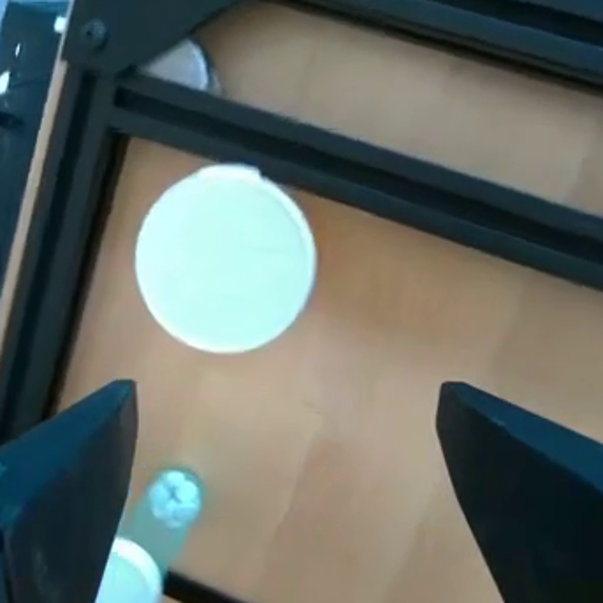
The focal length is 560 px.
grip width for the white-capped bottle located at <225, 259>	4 cm
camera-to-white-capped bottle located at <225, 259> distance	14 cm
